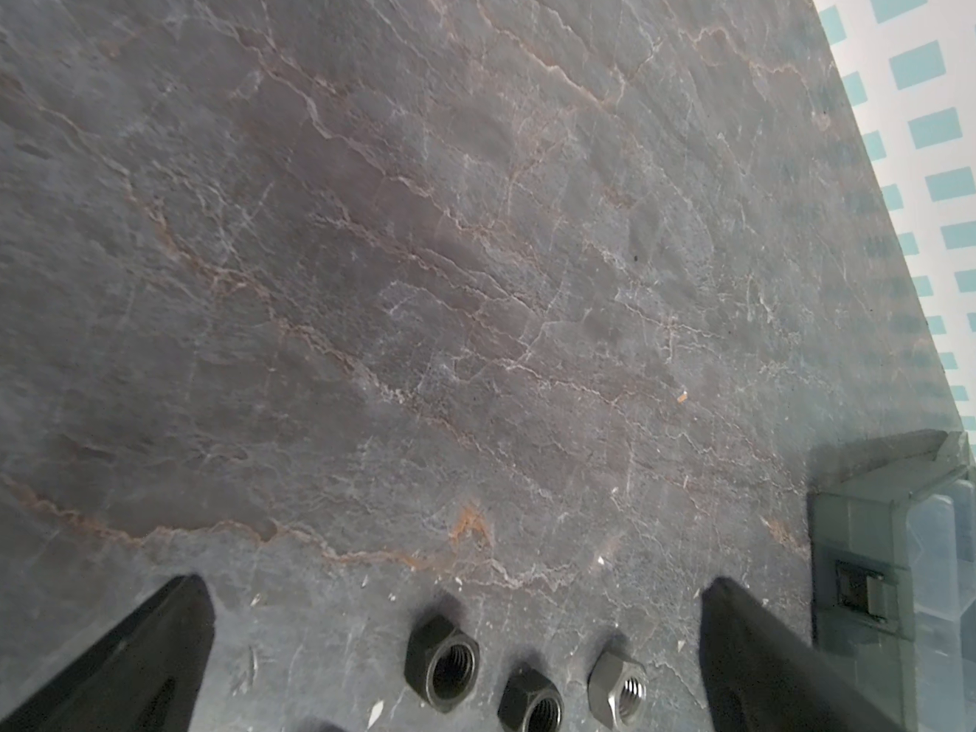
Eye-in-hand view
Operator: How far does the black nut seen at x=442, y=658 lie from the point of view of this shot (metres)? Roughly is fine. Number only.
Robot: 0.16
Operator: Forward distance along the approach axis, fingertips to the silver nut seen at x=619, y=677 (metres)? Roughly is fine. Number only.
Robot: 0.06
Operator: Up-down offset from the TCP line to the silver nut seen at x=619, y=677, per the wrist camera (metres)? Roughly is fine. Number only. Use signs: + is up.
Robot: -0.12
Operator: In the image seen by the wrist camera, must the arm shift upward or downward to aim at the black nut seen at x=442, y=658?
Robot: down
